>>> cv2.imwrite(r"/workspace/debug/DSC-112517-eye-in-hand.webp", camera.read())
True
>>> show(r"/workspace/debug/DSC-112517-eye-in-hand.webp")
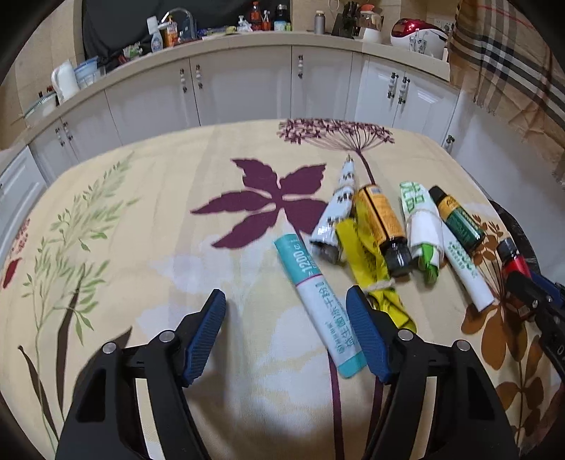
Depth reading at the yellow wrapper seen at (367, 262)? 119 millimetres
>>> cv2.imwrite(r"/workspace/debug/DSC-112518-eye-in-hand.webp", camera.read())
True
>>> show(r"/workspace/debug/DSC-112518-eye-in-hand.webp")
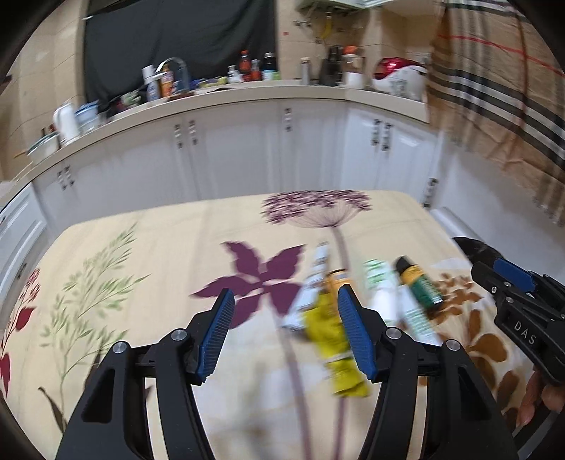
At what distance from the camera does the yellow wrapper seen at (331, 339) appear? 148 millimetres
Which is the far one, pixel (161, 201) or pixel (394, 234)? pixel (161, 201)
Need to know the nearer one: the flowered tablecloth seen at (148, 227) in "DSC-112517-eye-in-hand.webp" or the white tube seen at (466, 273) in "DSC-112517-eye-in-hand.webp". the white tube
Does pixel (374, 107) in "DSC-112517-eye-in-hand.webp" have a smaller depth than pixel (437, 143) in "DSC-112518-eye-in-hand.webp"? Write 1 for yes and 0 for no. 0
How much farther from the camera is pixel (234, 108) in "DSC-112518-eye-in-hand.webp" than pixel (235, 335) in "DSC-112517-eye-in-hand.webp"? 710 millimetres
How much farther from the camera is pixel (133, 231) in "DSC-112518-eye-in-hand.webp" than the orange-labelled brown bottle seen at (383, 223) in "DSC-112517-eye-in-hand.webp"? 153 millimetres
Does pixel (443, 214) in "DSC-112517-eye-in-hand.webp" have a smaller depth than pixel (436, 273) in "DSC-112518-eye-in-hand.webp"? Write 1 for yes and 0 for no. 1
